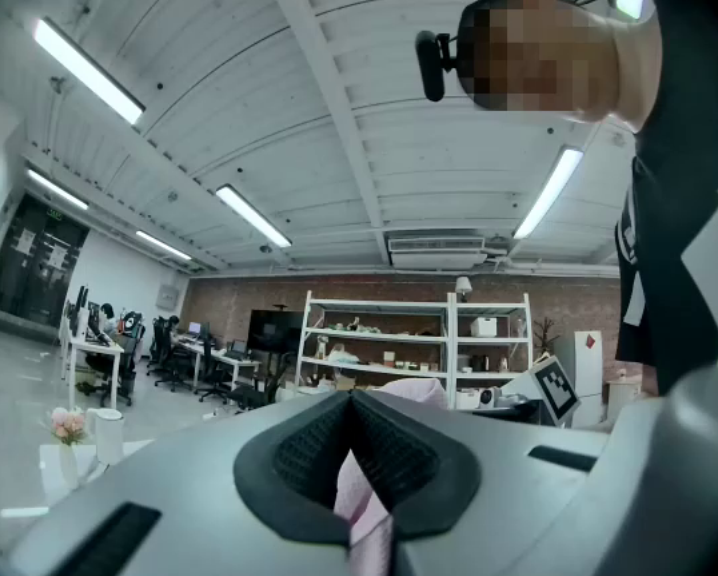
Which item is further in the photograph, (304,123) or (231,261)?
(231,261)

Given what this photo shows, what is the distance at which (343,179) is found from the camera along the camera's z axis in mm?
2261

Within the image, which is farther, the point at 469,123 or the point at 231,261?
the point at 231,261

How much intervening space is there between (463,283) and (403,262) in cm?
108.6

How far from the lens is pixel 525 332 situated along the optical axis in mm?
2391

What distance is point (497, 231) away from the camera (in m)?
2.820

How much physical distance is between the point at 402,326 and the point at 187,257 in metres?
5.017

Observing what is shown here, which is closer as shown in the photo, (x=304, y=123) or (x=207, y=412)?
(x=304, y=123)

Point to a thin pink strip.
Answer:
(363, 523)

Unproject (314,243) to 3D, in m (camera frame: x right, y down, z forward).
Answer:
(-0.871, -0.868, 3.861)

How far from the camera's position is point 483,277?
3.468 m

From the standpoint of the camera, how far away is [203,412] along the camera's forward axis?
2466 millimetres

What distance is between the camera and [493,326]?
2.543 metres

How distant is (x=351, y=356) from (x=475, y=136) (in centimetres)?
313.6

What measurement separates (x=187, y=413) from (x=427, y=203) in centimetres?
475.9

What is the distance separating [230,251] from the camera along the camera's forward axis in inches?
175.46

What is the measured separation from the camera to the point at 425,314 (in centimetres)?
342.4

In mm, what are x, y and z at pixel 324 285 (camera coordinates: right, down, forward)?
(-726, -58, 4274)
